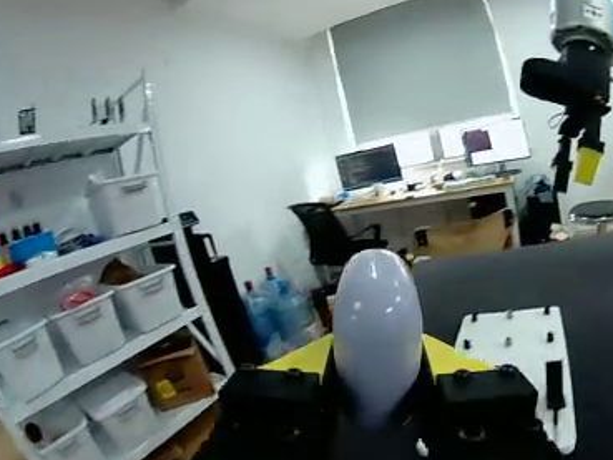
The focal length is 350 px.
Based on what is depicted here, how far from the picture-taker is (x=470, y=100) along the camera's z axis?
257.1 cm

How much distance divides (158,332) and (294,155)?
205.4 centimetres

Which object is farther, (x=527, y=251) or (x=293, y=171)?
(x=293, y=171)

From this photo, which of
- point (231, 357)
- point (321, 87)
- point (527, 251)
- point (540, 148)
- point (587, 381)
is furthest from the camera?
point (321, 87)

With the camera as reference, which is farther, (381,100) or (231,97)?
(381,100)

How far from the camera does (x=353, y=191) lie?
3129 millimetres

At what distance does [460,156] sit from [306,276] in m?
1.69

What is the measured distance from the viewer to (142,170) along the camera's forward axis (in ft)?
6.11

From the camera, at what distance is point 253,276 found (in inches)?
101.85

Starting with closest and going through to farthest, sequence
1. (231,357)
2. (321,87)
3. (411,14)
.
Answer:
(231,357) → (411,14) → (321,87)

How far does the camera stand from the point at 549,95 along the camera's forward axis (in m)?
0.32

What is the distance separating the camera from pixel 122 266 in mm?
1529

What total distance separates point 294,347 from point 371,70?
2.50 meters

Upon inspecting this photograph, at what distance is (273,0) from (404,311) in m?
3.00

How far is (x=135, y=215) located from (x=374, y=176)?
6.843 ft

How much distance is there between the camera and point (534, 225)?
2217 millimetres

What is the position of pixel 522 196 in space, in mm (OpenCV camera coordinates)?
(1774, -261, 2493)

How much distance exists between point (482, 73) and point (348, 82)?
1.29 m

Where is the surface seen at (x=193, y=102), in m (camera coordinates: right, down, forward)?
(-0.831, -0.873, 2.278)

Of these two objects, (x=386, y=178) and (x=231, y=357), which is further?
(x=386, y=178)

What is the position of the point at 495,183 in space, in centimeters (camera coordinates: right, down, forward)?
(126.0, -30.6, 208.5)

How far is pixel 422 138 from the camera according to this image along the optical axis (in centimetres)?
289.4

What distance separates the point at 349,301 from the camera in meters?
0.10
